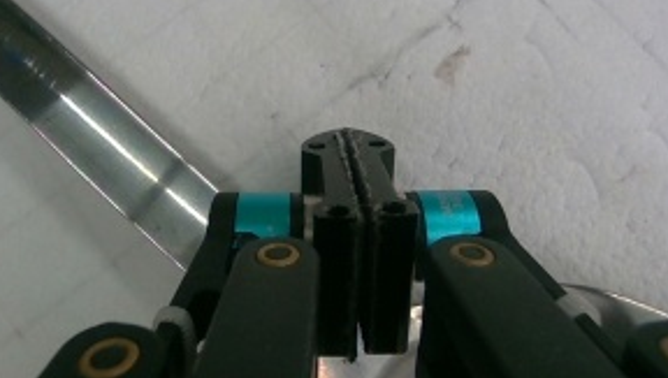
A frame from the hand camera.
distance camera the spot at (38, 263)
I need it in inches. A rough figure will do. Leave out the unit. Answer: 4
Where along the depth axis is the spot at (481, 131), counting from the camera? I need it in inches. A rough figure will do. Leave out the unit. Answer: 5
Are the camera and the spot at (339, 28) separated by more than 10 inches? Return a boolean. Answer: False
